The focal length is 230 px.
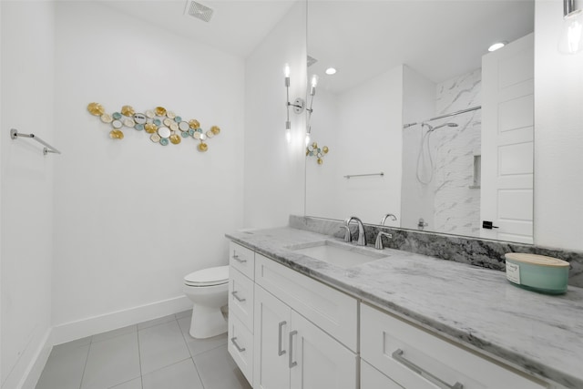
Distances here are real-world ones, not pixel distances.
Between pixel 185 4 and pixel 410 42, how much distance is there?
177 centimetres

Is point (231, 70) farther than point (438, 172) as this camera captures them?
Yes

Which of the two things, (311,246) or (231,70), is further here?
(231,70)

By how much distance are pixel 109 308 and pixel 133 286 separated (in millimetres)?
211

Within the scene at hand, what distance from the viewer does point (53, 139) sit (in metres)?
1.68

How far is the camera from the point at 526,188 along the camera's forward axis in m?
0.80

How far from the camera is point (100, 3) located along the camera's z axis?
1842mm

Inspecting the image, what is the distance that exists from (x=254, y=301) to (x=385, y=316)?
2.52 ft

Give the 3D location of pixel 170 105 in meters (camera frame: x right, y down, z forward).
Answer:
(-1.12, -0.83, 2.13)

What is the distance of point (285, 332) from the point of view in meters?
0.96

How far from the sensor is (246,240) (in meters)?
1.27

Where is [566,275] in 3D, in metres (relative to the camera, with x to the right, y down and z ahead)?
(0.73, 0.22, 0.61)

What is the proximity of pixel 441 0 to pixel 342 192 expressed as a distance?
1.05 m

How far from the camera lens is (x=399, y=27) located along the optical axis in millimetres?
1243

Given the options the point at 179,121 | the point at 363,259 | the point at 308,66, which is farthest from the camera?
the point at 179,121

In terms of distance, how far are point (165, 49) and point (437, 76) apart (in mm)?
2272

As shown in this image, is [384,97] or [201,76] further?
[201,76]

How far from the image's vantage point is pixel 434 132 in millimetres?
1046

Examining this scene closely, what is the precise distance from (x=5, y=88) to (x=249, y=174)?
168 centimetres

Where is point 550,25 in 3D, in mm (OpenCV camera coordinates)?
(856, -560, 762)

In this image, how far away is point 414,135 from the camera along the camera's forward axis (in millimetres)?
1124

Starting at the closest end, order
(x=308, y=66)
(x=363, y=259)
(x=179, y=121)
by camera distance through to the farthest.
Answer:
(x=363, y=259)
(x=308, y=66)
(x=179, y=121)

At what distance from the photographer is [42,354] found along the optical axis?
4.78 ft
